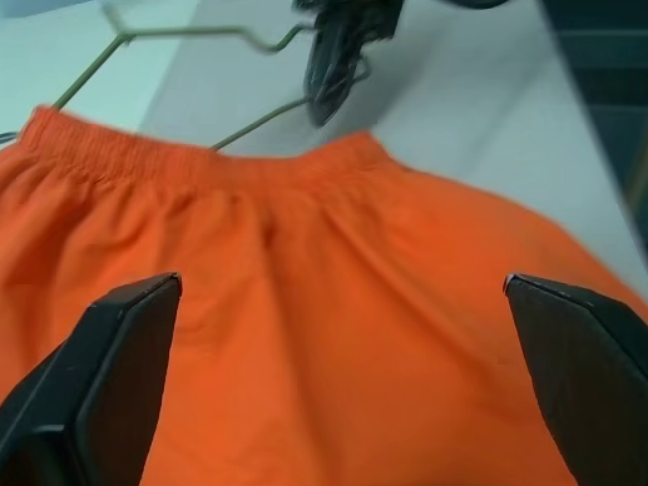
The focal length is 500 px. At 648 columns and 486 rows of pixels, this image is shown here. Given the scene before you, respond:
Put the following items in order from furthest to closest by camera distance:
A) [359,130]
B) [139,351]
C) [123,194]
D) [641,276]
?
[359,130]
[123,194]
[641,276]
[139,351]

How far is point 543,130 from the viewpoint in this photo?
0.35 metres

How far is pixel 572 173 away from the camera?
0.32m

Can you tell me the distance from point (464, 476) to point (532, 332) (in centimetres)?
13.2

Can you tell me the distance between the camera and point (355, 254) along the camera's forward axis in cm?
28.3

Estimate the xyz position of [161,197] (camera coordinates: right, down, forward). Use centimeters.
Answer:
(-10.6, -3.0, 31.8)

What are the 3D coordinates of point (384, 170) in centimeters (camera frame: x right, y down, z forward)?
(3.8, -4.7, 32.8)

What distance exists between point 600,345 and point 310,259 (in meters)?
0.21

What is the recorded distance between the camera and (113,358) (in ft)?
0.22

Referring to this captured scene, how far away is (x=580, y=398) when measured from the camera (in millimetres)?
80

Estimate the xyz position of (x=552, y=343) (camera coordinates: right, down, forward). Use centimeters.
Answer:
(4.1, 1.8, 9.0)

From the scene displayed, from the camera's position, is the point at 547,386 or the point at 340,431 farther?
the point at 340,431

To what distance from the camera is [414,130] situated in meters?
0.38

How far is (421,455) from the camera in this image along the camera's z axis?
21.0cm

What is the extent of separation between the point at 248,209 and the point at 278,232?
0.03 meters

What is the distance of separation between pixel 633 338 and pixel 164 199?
289mm

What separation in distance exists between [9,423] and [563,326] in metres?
0.09

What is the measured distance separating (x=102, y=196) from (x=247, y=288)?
12.3 centimetres

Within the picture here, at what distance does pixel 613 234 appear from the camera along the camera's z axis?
0.920 ft

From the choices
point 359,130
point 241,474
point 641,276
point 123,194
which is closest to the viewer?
point 241,474

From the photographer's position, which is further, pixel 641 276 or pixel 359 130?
pixel 359 130

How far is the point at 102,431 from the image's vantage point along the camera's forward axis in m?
0.06

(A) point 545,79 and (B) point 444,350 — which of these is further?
(A) point 545,79
